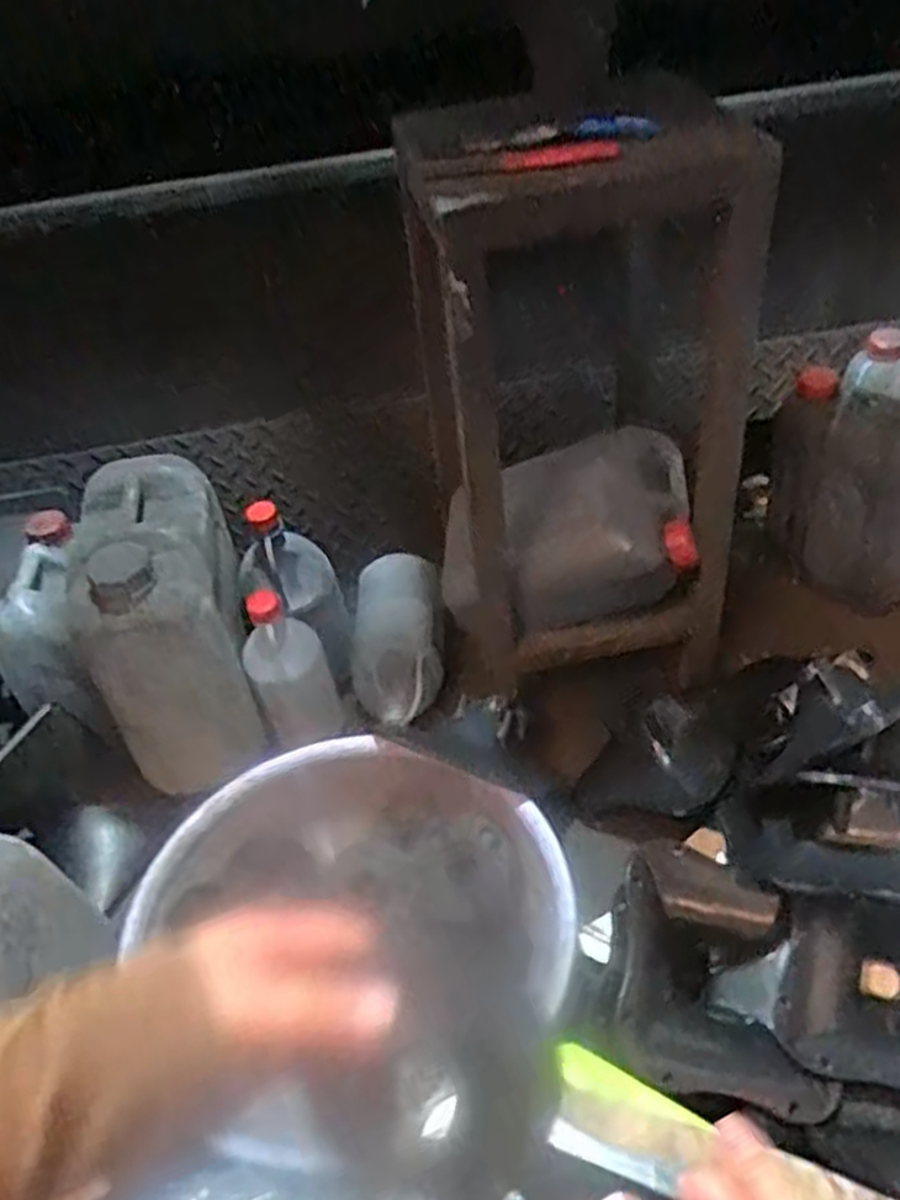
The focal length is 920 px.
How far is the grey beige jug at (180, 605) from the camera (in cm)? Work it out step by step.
Endpoints: (128, 458), (187, 797)
True span ≈ 36.8 cm
Span in pixels = sqrt((187 - 128)^2 + (797 - 458)^2) = 344 px
Distance from the camera = focal length * true span / span in pixels = 920 * 36.8 / 344 = 98.4 cm
